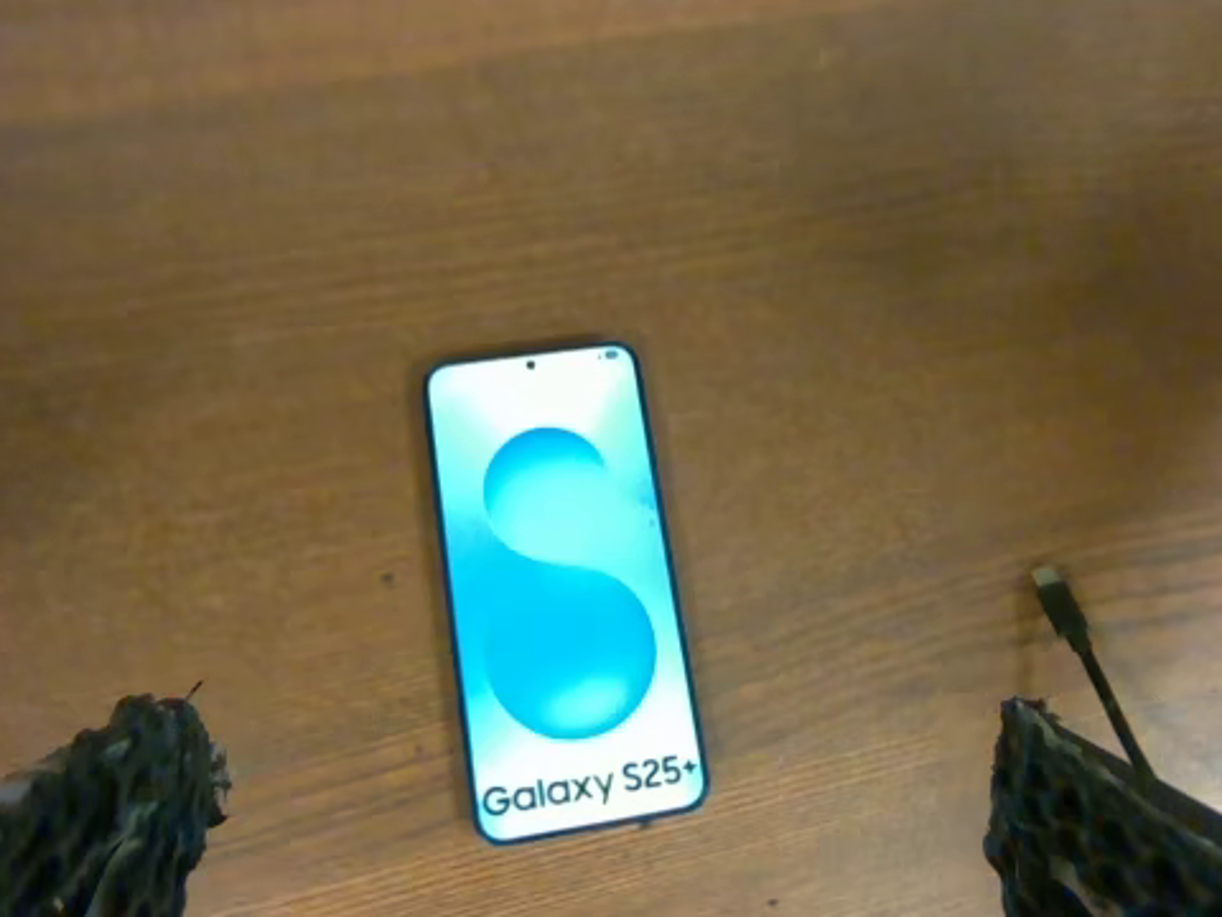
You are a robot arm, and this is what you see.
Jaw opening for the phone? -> about 0.07 metres
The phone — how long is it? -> about 0.16 metres
